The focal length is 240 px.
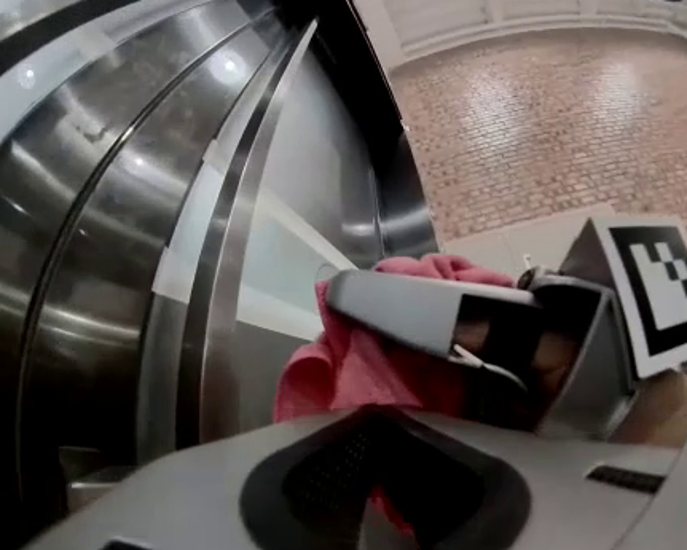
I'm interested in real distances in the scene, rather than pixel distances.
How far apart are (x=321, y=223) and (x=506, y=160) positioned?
1.832 meters

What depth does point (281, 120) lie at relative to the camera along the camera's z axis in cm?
52.1

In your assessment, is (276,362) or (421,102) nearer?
(276,362)

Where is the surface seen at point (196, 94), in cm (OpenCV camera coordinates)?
(-21.3, -25.9, 27.5)

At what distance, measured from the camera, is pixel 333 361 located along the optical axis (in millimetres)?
103

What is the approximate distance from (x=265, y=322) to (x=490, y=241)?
3.528 feet

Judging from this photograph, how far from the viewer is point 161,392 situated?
0.559ft

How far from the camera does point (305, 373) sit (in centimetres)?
10.2

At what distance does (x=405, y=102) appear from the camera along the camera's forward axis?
238.3cm

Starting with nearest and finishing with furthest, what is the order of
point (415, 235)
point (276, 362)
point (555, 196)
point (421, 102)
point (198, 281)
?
point (198, 281) → point (276, 362) → point (415, 235) → point (555, 196) → point (421, 102)

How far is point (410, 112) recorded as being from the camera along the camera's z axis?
2.283 metres

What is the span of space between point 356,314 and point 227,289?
5.16 inches

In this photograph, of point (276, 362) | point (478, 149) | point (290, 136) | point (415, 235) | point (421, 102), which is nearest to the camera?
point (276, 362)

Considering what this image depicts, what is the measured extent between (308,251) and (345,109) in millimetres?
965

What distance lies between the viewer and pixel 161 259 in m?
0.208

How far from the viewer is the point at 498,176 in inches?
61.10

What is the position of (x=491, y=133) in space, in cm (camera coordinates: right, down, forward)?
(126.6, -126.5, 171.6)

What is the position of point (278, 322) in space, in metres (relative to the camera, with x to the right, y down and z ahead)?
(-0.103, 0.074, 0.367)

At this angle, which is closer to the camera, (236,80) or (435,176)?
(236,80)

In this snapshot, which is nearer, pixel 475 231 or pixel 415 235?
pixel 415 235

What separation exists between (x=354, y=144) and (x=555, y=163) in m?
1.600

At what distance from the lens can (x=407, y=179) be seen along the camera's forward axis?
114.7 centimetres

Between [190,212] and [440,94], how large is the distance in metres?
2.996
